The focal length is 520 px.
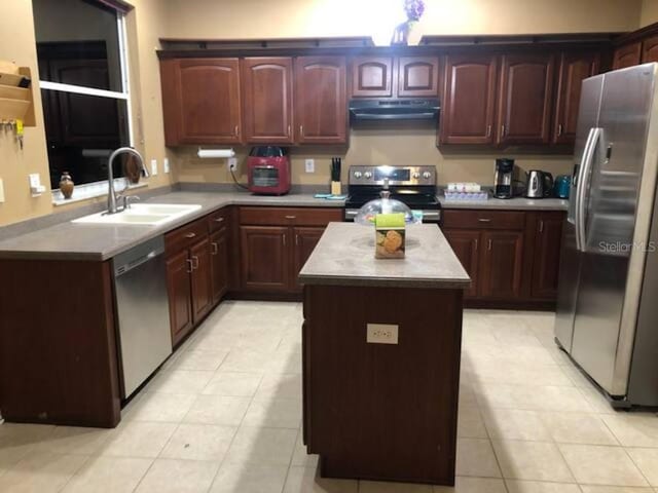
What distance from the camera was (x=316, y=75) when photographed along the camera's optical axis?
14.1ft

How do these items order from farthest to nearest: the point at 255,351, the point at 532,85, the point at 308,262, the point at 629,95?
the point at 532,85 → the point at 255,351 → the point at 629,95 → the point at 308,262

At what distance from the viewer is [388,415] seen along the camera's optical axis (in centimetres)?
209

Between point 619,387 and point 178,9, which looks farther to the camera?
point 178,9

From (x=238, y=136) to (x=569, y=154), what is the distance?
2883 mm

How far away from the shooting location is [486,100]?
166 inches

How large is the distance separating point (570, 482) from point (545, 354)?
137cm

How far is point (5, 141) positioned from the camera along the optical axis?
104 inches

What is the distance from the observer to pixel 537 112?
420 cm

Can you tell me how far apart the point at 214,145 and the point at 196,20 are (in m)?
1.09

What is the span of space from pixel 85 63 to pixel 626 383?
153 inches

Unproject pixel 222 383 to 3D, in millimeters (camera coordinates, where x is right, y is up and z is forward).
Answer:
(-618, -797, 3016)

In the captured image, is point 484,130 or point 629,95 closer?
point 629,95

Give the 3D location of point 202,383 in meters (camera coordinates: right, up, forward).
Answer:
(-0.74, -0.80, 3.01)

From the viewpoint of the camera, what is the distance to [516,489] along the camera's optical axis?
211cm

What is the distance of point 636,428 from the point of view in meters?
2.56

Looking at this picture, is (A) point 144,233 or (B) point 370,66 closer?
(A) point 144,233

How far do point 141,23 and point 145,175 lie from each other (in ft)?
5.25

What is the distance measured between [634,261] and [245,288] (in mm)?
2911

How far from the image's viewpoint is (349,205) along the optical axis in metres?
4.20

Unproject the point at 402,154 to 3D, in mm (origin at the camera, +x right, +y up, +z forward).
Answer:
(659, 825, 4656)

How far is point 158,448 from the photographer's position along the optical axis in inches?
94.2

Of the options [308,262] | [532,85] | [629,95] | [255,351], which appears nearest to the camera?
[308,262]
